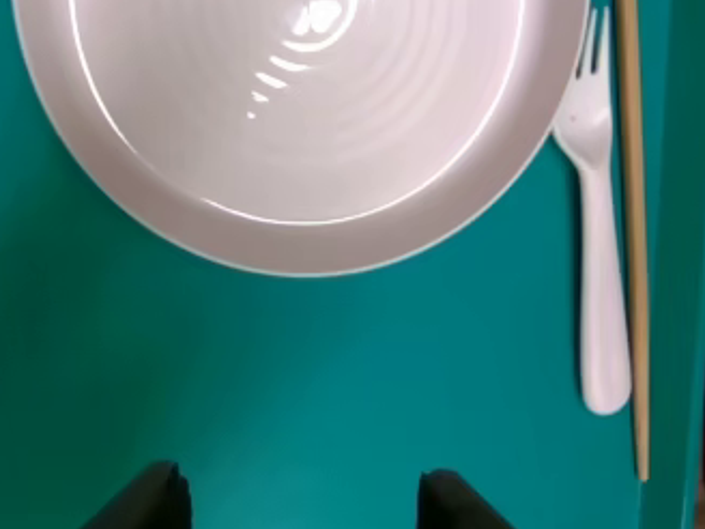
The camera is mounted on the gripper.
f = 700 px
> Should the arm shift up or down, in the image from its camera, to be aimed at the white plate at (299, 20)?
up
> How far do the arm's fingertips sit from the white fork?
about 8.2 inches
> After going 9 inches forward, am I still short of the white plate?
no
